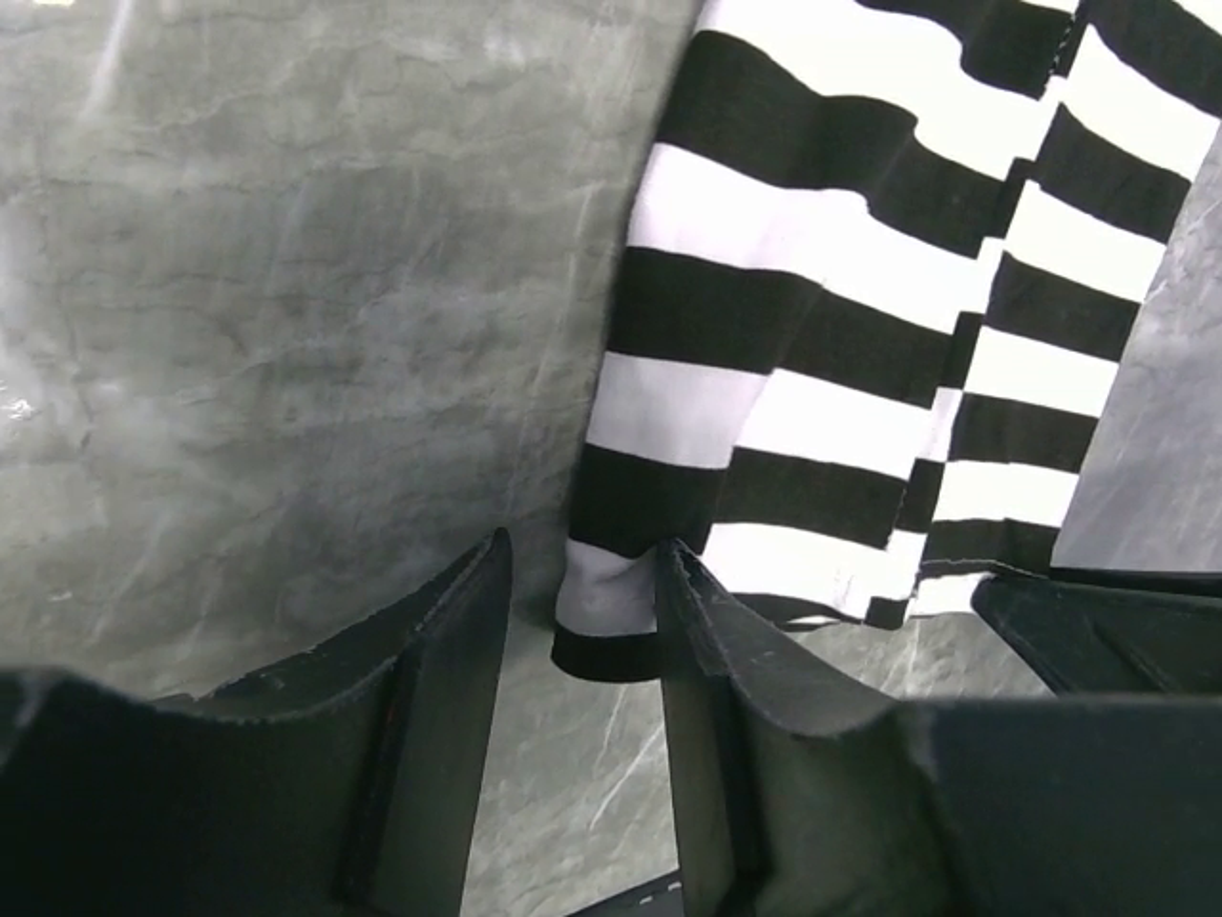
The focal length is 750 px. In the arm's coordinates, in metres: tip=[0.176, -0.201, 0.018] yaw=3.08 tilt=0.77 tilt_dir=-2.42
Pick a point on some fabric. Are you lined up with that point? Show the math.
Fabric: at (905, 211)
Spot straight below the gripper: (551, 531)
Offset right in the image ≈ 0.084 m
Offset up in the image ≈ 0.063 m
Image right, in the arm's axes = (cos(yaw), sin(yaw)) = (cos(3.08), sin(3.08)) = (-0.998, 0.062)
Image up, in the arm's axes = (-sin(yaw), cos(yaw)) = (-0.062, -0.998)
Move = offset right × image right + offset up × image up = 0.084 × (-0.998, 0.062) + 0.063 × (-0.062, -0.998) = (-0.088, -0.058) m
Goal = tip + move = (0.176, -0.201) + (-0.088, -0.058) = (0.088, -0.259) m
Length of the move = √((-0.088)² + (-0.058)²) = 0.105 m
Lined up (within 0.02 m)? 0.105 ≥ 0.02, so no
